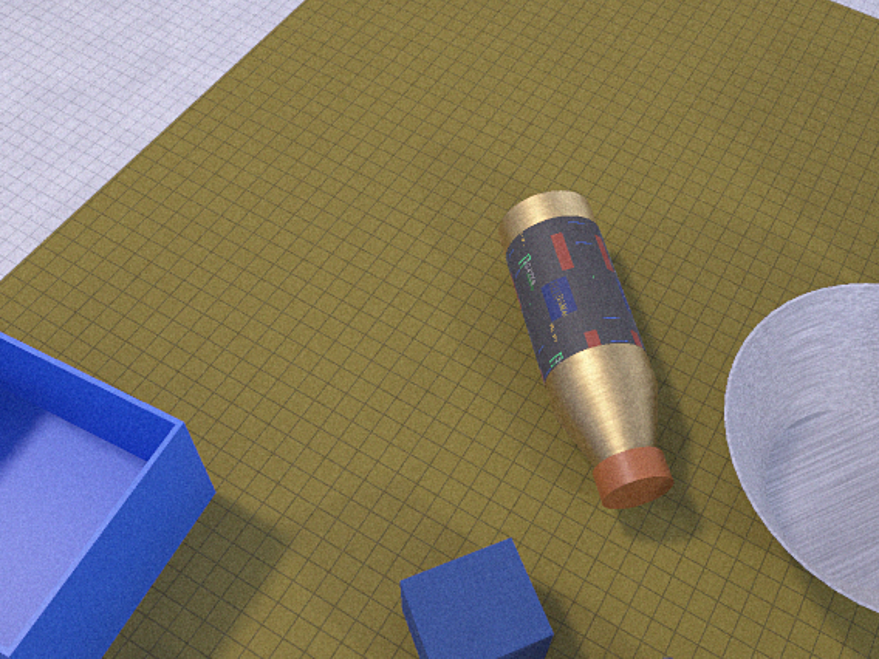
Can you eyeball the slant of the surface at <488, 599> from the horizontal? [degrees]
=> 0
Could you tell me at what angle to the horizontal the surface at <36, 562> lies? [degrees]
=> 0
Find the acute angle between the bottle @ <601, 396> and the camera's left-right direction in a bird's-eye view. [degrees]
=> 78
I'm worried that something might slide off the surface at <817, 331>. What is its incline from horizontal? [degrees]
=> 61
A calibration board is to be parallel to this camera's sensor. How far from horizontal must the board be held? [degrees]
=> 32
